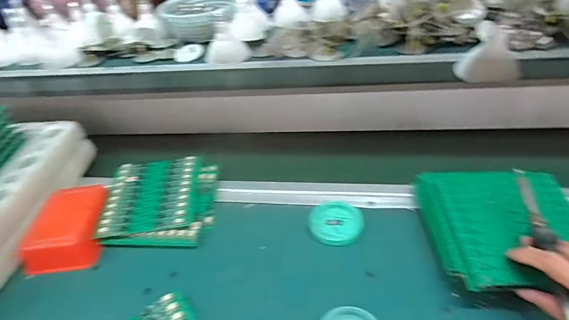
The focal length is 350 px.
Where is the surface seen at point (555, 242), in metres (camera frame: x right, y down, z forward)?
(0.249, 0.076, 0.322)

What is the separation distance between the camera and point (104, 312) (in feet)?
1.49

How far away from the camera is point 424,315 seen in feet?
1.23

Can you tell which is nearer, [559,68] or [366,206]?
[366,206]

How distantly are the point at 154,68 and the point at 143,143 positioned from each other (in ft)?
1.14

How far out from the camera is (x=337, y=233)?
456mm

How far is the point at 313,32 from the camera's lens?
36.32 inches

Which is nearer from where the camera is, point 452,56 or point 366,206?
point 366,206

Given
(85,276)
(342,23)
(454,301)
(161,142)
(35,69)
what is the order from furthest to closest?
(35,69)
(342,23)
(161,142)
(85,276)
(454,301)

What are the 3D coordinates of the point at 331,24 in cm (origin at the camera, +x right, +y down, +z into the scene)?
(12.4, -36.2, 93.0)

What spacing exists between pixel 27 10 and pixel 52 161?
3.495ft

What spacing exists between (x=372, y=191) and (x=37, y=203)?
1.626ft

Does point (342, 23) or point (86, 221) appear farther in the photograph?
point (342, 23)

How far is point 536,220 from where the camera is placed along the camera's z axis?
0.34 m

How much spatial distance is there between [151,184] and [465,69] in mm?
647

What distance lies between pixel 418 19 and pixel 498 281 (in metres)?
0.69

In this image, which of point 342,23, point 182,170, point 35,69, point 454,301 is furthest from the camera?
point 35,69

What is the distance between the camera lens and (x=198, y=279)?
1.551 ft

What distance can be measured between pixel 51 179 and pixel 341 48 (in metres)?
0.68

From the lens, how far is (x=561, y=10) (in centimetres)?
79.2

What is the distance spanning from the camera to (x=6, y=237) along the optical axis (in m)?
0.47

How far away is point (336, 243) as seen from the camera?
44.9 cm

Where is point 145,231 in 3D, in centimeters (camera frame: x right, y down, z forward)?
(-18.7, 9.7, 47.4)
